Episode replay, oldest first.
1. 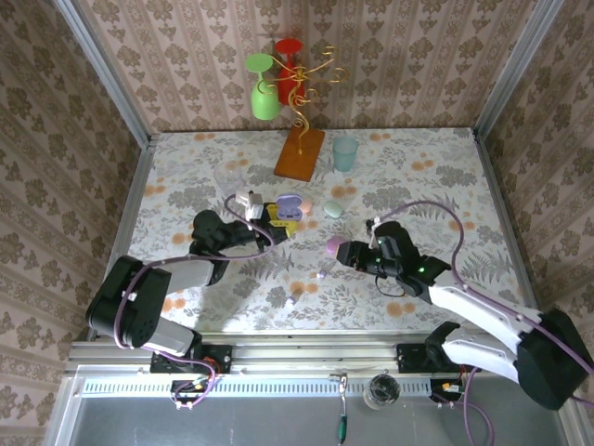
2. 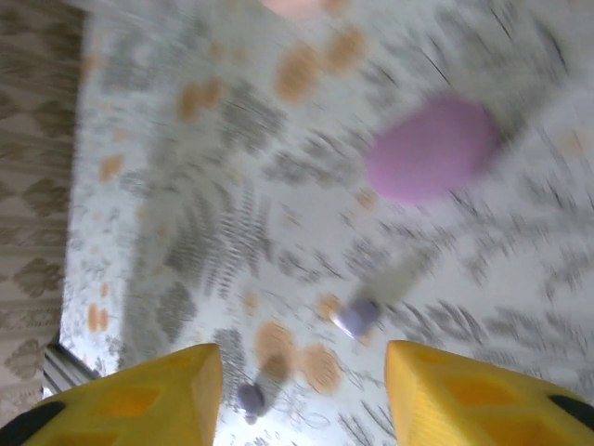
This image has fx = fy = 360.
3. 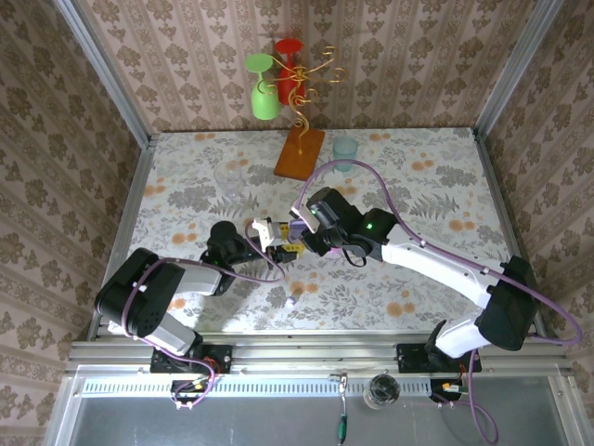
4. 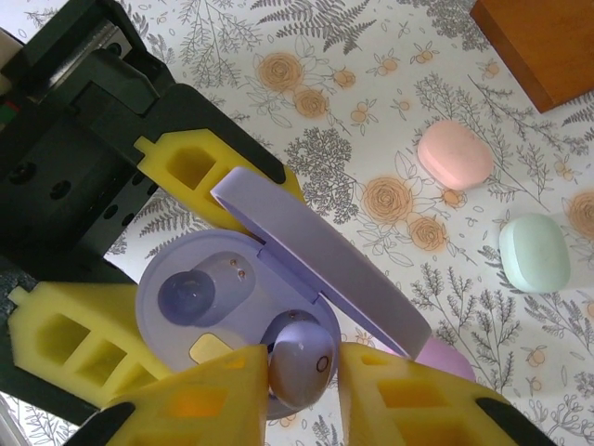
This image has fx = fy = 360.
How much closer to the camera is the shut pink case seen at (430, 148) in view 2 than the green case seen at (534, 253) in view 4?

10.3 centimeters.

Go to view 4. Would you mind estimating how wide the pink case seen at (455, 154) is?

5.9 centimeters.

